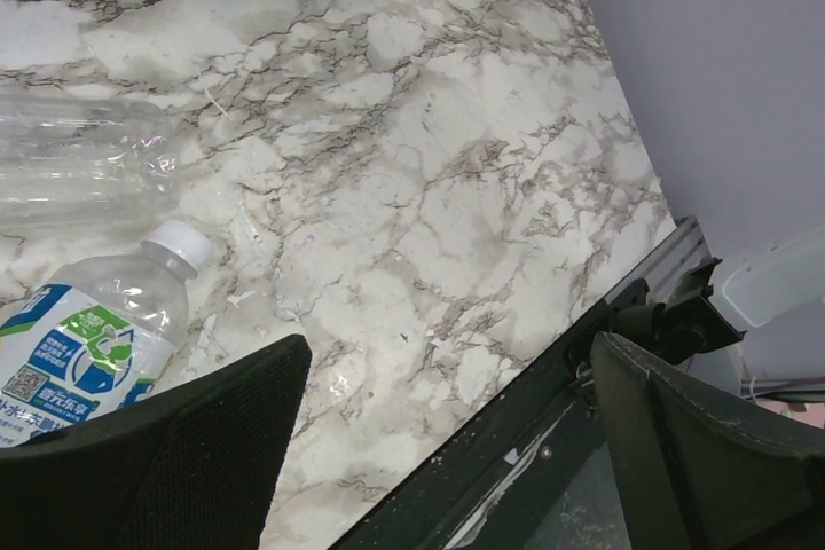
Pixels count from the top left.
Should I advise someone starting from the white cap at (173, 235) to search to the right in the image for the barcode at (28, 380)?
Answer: no
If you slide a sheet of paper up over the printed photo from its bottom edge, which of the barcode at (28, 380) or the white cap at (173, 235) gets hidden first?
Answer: the barcode
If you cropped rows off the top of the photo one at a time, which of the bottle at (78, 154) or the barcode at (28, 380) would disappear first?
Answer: the bottle
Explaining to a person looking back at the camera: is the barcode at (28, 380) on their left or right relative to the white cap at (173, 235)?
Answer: right
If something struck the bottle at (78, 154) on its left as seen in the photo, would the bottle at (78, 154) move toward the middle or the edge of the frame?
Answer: the middle
